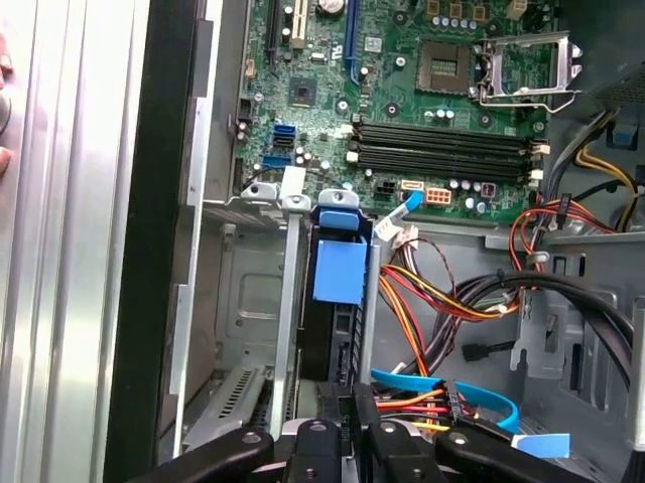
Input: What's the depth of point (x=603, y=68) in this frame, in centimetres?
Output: Around 27.0 cm.
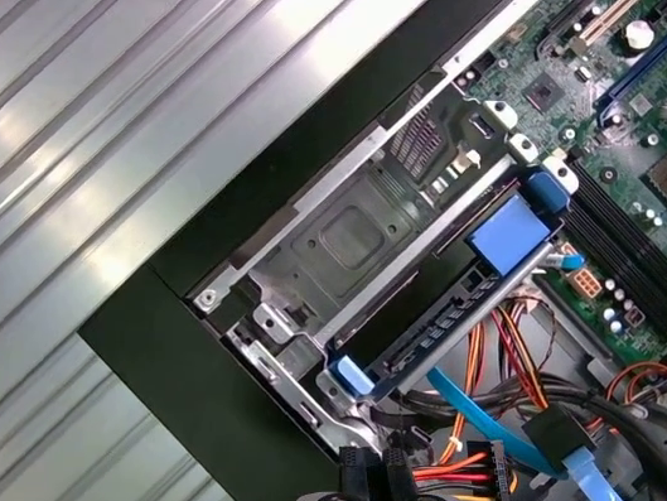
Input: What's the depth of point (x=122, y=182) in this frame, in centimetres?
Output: Around 36.2 cm.
